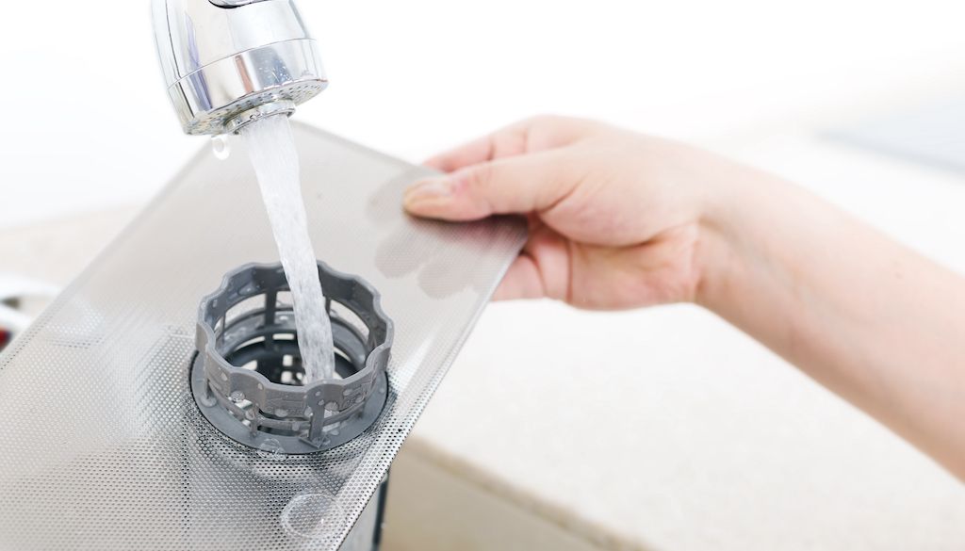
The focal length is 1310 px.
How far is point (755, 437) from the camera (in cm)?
78.7
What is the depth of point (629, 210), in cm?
71.3
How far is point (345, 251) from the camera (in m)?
0.636
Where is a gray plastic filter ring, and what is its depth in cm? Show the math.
Pixel: (272, 362)
Edge pixels: (199, 352), (386, 374)
Size in pixels = √((386 - 199)² + (374 - 352)²) = 188 px
Real size ≈ 7.8 cm
Depth = focal length · real size / size in pixels = 1310 · 7.8 / 188 = 54.4 cm
